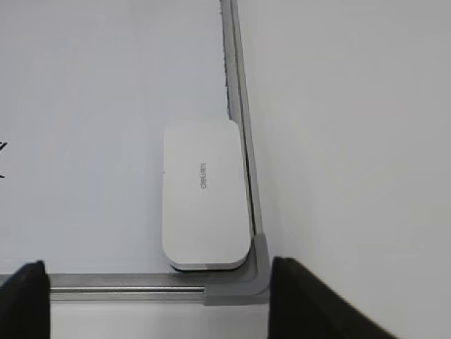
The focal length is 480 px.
1. gripper to the eraser seen at column 205, row 195: go left or go right?
right
2. What is the separation between the fingertips and the blackboard seen at column 82, row 72 (inches)? Roughly is fine.
16 inches
3. How far ahead of your fingertips is the eraser seen at column 205, row 195, counting only the way the gripper faces (inches)? Roughly is fine.
8 inches
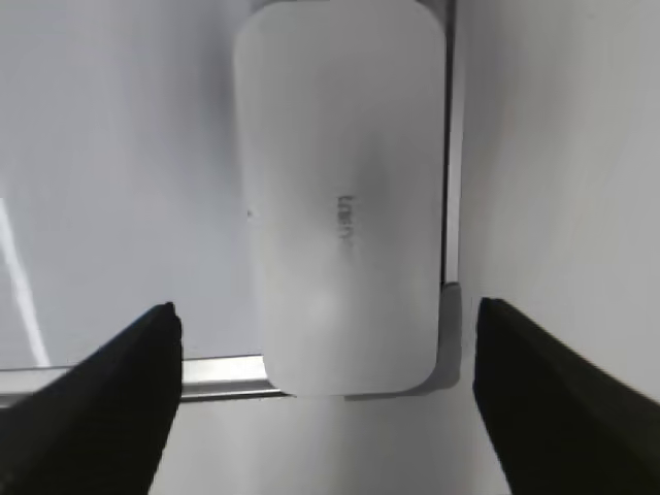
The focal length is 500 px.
4. What is the separation between the fingertips and the eraser seen at column 340, row 197 (inches)? Roughly is fine.
2 inches
